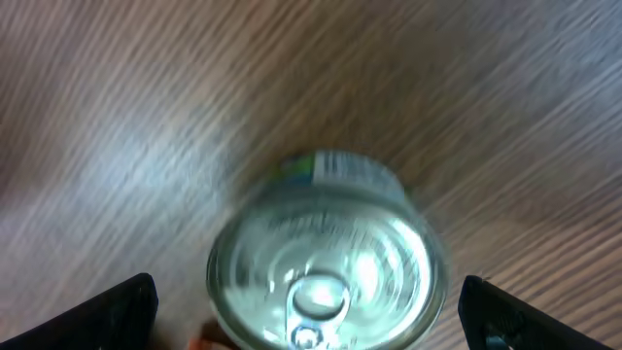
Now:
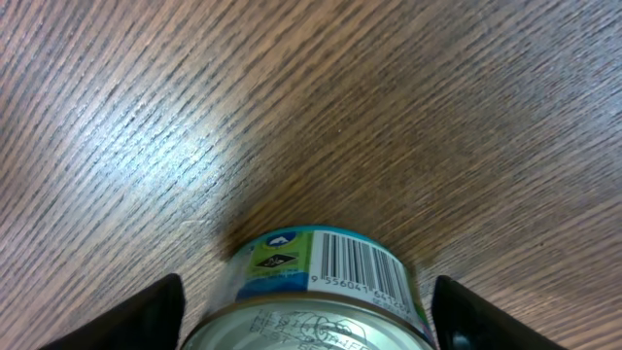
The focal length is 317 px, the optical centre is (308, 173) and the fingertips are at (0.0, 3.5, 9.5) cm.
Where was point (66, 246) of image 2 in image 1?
[101, 202]
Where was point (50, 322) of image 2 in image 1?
[88, 278]
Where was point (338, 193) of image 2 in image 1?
[333, 121]
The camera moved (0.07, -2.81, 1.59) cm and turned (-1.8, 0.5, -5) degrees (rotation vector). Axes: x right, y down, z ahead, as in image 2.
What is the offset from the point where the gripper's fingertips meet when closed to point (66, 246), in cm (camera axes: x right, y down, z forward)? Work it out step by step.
Same point in image 1: (101, 202)
Lens distortion: small
With the camera's turn undone = (101, 202) rotated by (1.8, -0.5, 5) degrees = (96, 174)
Shift in y = 174 - 246 = -72 px
Pixels from centre = 174 - 173 = 1 px
Depth = (focal length * move down - pixels from centre * move ahead) / shift = (317 * (-2.81) - 1 * 1.59) / (-72) = (-890.77 - 1.59) / (-72) = -892.36 / (-72) = 12.4 cm
Right of the camera = (x - centre x) * depth / focal length = (66 - 308) * 12.4 / 317 = -9.5 cm
Down from the camera = (y - centre y) * depth / focal length = (246 - 173) * 12.4 / 317 = 2.9 cm
Offset = (right, down, depth) - fingertips = (-9.5, 2.9, 12.4) - (0.0, 3.5, 9.5) = (-9.5, -0.6, 2.9) cm
Between the fingers? no
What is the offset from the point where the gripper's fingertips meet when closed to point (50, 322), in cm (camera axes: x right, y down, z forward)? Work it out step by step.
Same point in image 1: (88, 278)
Lens distortion: small
With the camera's turn undone = (88, 278) rotated by (1.8, -0.5, 5) degrees = (78, 248)
Shift in y = 248 - 322 = -74 px
Pixels from centre = 248 - 173 = 75 px
Depth = (focal length * move down - pixels from centre * move ahead) / shift = (317 * (-2.81) - 75 * 1.59) / (-74) = (-890.77 - 119.25) / (-74) = -1010.02 / (-74) = 13.6 cm
Right of the camera ~ -11.2 cm
Down from the camera ~ 6.5 cm
Offset = (right, down, depth) - fingertips = (-11.2, 6.5, 13.6) - (0.0, 3.5, 9.5) = (-11.2, 3.0, 4.1) cm
Between the fingers? no
